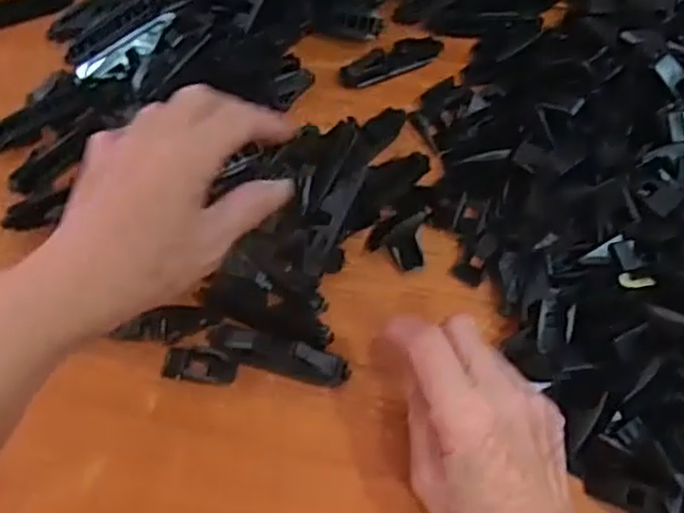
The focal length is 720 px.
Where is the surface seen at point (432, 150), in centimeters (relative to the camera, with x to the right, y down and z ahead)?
(6.1, -7.1, 48.6)

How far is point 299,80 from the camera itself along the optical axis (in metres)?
0.517

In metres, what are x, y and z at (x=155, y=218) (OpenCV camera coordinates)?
(-0.081, -0.016, 0.313)

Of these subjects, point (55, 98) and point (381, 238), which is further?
point (55, 98)

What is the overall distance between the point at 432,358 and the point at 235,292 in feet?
0.462

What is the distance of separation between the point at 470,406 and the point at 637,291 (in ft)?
0.470

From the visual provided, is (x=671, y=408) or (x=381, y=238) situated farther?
(x=381, y=238)

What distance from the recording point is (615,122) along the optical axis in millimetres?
434

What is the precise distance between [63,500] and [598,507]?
27.9cm

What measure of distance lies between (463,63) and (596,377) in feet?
0.830

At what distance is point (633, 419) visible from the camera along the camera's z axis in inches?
14.83

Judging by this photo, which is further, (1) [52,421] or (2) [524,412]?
(1) [52,421]

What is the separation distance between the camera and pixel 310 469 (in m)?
0.390

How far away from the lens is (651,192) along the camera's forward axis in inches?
16.12

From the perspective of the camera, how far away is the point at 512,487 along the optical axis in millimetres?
318

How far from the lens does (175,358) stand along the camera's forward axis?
0.416 meters

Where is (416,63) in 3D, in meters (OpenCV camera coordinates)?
(0.054, -0.141, 0.528)

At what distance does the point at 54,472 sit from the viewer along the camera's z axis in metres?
0.384

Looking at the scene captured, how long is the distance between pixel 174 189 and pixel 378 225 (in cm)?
16.9

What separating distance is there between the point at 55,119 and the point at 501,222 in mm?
311

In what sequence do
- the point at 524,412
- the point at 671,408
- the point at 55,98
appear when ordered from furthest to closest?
the point at 55,98 → the point at 671,408 → the point at 524,412

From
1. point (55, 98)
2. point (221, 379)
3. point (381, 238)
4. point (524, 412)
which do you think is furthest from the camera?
point (55, 98)

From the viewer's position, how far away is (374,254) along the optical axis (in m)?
0.452
